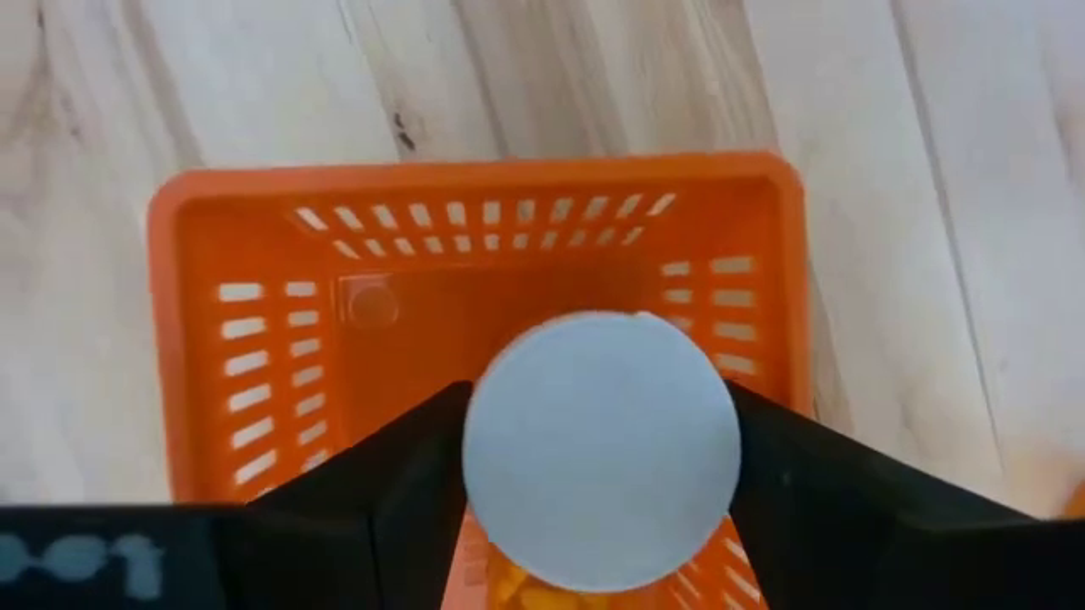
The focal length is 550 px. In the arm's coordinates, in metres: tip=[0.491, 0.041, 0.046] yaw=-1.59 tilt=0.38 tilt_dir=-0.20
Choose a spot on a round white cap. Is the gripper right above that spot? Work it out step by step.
Round white cap: pixel (604, 444)
Where the gripper would land: (597, 406)
Gap right in the image: about -0.003 m
Gap up in the image: about -0.002 m
Image right, in the arm's axes = (cos(yaw), sin(yaw)) = (cos(-1.59), sin(-1.59)) = (-0.019, -1.000)
Image up, in the arm's axes = (-sin(yaw), cos(yaw)) = (1.000, -0.019)
Move = gap right * image right + gap up * image up = -0.003 * (-0.019, -1.000) + (-0.002) * (1.000, -0.019) = (-0.002, 0.003) m
New position = tip + move = (0.491, 0.041) + (-0.002, 0.003) = (0.489, 0.044) m
Distance to move = sqrt((-0.002)^2 + 0.003^2) = 0.004 m
Lined up (within 0.02 m)? 0.004 < 0.02, so yes
